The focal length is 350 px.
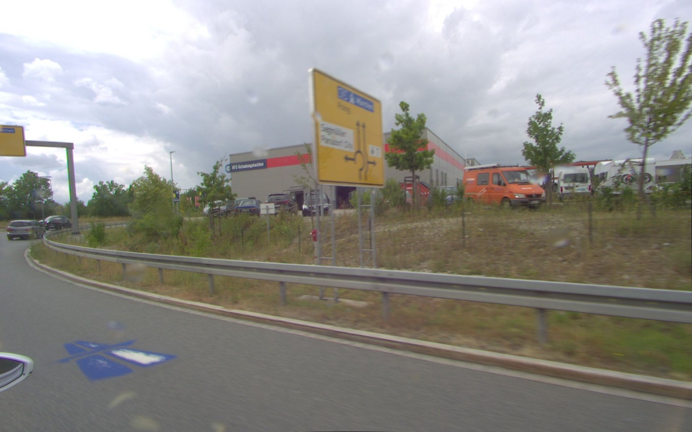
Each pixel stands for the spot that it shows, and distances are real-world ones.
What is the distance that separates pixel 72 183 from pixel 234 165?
59.1 ft

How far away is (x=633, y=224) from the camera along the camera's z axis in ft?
26.9

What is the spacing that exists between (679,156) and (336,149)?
231ft

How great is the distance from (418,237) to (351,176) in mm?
5624

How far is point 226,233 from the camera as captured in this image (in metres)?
21.8

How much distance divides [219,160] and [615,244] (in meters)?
20.8

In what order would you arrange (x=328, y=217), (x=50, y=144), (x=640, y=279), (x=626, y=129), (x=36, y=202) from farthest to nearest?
1. (x=36, y=202)
2. (x=50, y=144)
3. (x=328, y=217)
4. (x=626, y=129)
5. (x=640, y=279)

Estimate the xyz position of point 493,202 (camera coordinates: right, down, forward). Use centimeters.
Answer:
(775, -105, 1869)

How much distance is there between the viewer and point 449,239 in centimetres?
1096

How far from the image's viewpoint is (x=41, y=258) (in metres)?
14.3

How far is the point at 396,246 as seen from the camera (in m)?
11.8

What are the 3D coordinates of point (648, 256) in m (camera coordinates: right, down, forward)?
(6.12, 0.67, 7.17)

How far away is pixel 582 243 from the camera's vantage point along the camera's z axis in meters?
8.02

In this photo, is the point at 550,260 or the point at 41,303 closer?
the point at 41,303

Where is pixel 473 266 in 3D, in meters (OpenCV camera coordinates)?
(3.06, 1.03, 8.56)

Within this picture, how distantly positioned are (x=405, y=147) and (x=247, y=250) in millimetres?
8457

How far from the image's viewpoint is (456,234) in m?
11.4

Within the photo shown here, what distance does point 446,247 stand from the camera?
10.1 meters

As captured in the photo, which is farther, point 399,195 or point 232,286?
point 399,195

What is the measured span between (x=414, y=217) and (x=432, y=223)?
186 cm

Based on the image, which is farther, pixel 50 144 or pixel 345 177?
pixel 50 144

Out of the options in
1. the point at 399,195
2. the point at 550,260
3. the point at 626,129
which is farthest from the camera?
the point at 399,195

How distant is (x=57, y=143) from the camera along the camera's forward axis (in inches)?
1044
